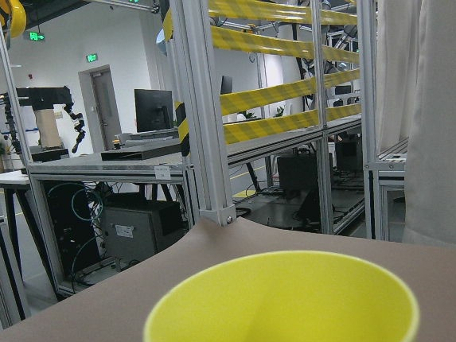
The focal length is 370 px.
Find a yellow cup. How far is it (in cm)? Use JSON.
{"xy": [294, 316], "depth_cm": 14.0}
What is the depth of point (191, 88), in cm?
41.6
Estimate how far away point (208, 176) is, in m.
0.434
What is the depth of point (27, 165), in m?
1.956
